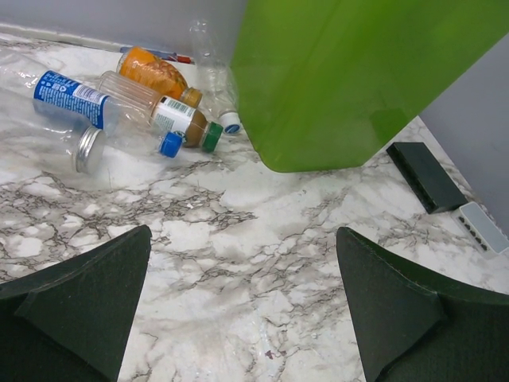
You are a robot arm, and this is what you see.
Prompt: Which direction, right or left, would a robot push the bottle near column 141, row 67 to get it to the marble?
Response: right

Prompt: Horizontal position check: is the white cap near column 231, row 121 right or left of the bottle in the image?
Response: right

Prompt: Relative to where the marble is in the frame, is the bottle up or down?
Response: up

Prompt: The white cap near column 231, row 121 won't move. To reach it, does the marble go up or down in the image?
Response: up

